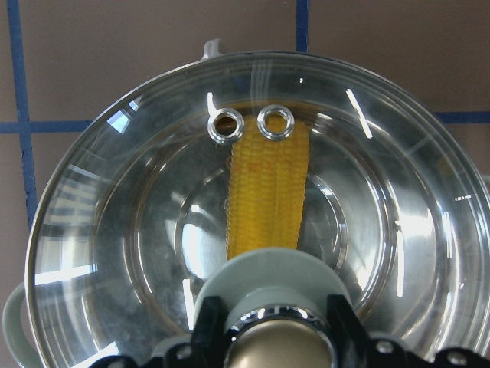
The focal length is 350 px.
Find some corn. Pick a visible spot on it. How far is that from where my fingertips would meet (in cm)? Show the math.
Where the fingertips would meet: pixel (273, 314), depth ≈ 16.0 cm
Corn: pixel (267, 198), depth ≈ 22.1 cm
Ahead = object depth - fingertip depth = 22.1 - 16.0 = 6.1 cm
Right of the fingertips ≈ 0.0 cm
Down from the fingertips ≈ -4.9 cm
Straight-line distance = sqrt(ahead^2 + right^2 + down^2) = sqrt(6.1^2 + 0.0^2 + (-4.9)^2) = 7.8 cm
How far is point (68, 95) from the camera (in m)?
0.301
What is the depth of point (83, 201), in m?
0.192
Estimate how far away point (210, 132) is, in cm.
20.5
